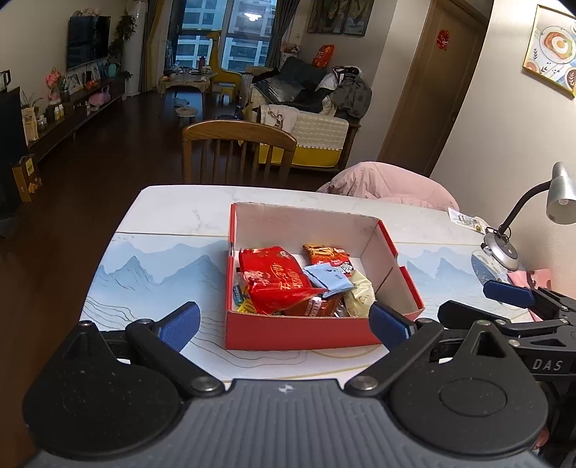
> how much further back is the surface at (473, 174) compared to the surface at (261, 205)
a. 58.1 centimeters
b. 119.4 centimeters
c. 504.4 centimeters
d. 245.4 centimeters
a
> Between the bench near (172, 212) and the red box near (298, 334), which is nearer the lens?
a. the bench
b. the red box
b
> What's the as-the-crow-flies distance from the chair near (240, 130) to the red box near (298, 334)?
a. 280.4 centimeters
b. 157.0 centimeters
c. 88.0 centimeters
c
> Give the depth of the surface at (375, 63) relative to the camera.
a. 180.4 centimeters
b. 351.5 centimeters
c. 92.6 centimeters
a
